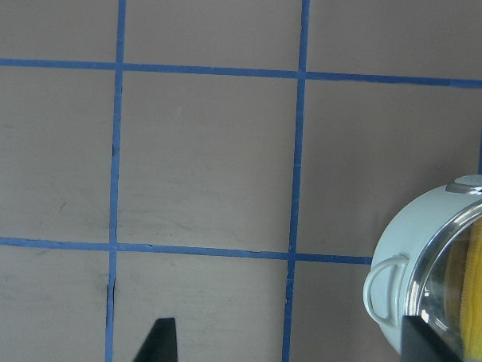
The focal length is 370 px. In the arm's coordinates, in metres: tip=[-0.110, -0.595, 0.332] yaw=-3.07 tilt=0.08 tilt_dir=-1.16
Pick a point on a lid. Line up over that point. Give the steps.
Lid: pixel (459, 287)
Spot straight below the gripper: (273, 228)
Offset right in the image ~ 0.225 m
Offset up in the image ~ -0.068 m
Image right, in the arm's axes = (cos(yaw), sin(yaw)) = (cos(-3.07), sin(-3.07)) = (-0.997, -0.072)
Image up, in the arm's axes = (-sin(yaw), cos(yaw)) = (0.072, -0.997)
Move = offset right * image right + offset up * image up = 0.225 * (-0.997, -0.072) + (-0.068) * (0.072, -0.997) = (-0.229, 0.052) m
Goal = tip + move = (-0.110, -0.595) + (-0.229, 0.052) = (-0.339, -0.543) m
Length of the move = sqrt((-0.229)**2 + 0.052**2) = 0.235 m
Lined up already (within 0.02 m)? 0.235 >= 0.02, so no
